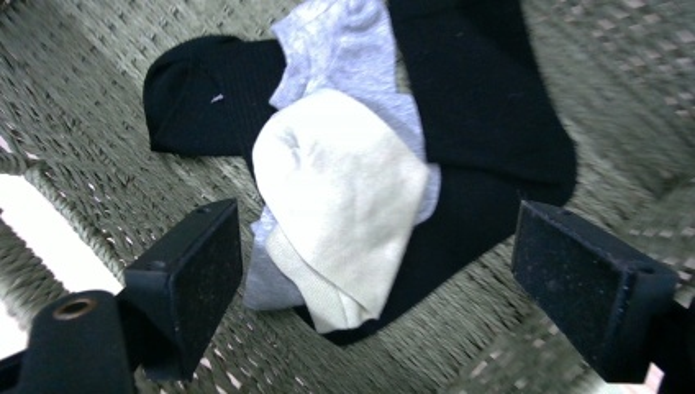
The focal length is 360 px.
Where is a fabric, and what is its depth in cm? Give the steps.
Pixel: (341, 176)
Edges: (308, 95), (388, 291)
Size in the image = √((388 − 308)² + (291 − 95)²) = 212 px
Real size ≈ 11.0 cm
Depth = focal length × real size ÷ size in the image = 360 × 11.0 ÷ 212 = 18.7 cm
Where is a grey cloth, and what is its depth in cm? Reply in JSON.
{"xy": [333, 35], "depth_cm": 19.4}
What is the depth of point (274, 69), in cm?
20.7
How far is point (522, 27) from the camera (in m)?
0.202
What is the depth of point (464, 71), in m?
0.201
